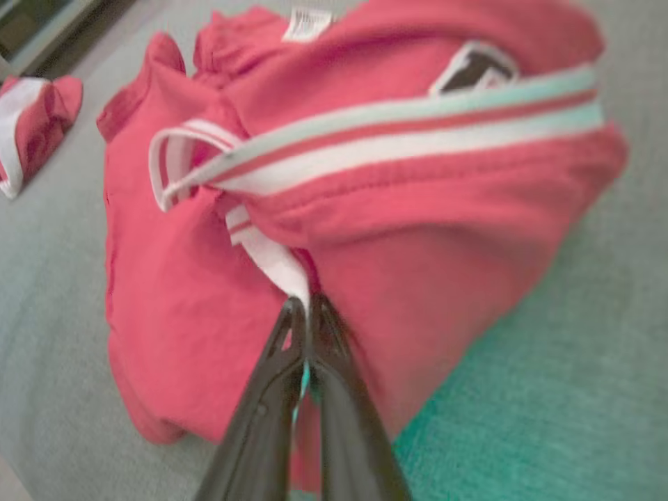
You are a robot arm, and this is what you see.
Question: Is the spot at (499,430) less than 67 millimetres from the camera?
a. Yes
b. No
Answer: b

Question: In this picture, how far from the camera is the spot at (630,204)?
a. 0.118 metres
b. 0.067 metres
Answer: a

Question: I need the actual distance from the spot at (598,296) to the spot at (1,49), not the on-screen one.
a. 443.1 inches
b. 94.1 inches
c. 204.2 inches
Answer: b

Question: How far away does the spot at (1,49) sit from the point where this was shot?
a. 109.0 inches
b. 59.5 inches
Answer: b

